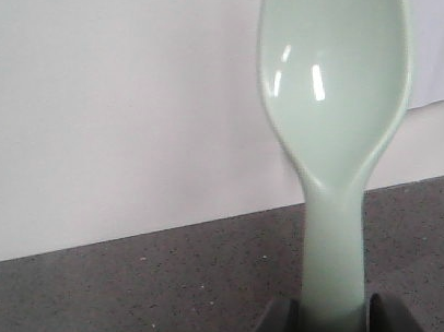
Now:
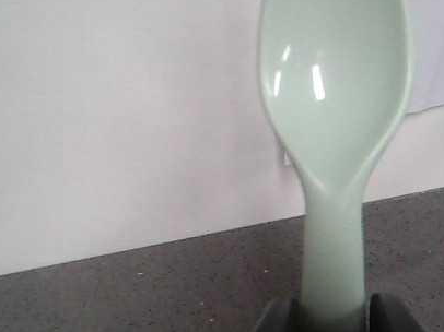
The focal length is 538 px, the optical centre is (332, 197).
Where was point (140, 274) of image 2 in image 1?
[143, 259]
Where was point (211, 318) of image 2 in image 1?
[212, 301]
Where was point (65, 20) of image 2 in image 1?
[71, 9]
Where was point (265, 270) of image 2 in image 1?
[264, 255]
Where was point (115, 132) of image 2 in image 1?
[119, 120]
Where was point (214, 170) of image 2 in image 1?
[215, 158]
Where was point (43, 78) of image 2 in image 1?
[49, 65]
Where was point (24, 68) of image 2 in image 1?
[31, 56]
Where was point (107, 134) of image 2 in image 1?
[111, 122]
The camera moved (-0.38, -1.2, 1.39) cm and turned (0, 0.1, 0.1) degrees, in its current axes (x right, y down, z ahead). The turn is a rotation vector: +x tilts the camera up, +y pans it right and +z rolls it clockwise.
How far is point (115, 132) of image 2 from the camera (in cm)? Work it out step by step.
In image 1: (119, 120)
Lens distortion: small
With the camera's turn undone = (119, 120) rotated by (0, -0.1, -0.1) degrees = (118, 120)
Parallax in y = 120 - 132 = -12 px
Pixels from centre = 120 - 197 = -77 px
Depth = (focal length × move down - pixels from centre × move ahead) / parallax = (538 × (-1.2) - (-77) × 1.39) / (-12) = (-645.6 - (-107.03)) / (-12) = -538.57 / (-12) = 44.9 cm
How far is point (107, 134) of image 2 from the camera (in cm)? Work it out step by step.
In image 1: (111, 122)
Lens distortion: small
With the camera's turn undone = (111, 122) rotated by (0, -0.1, -0.1) degrees = (110, 122)
Parallax in y = 122 - 134 = -12 px
Pixels from centre = 122 - 197 = -75 px
Depth = (focal length × move down - pixels from centre × move ahead) / parallax = (538 × (-1.2) - (-75) × 1.39) / (-12) = (-645.6 - (-104.25)) / (-12) = -541.35 / (-12) = 45.1 cm
